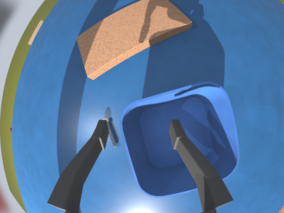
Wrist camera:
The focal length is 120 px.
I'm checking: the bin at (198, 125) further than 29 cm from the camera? No.
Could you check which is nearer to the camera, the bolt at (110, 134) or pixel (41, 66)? bolt at (110, 134)
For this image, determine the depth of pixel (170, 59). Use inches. 8.2
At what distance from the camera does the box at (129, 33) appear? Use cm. 20.5
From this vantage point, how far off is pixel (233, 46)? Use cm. 18.5
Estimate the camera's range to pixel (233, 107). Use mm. 179
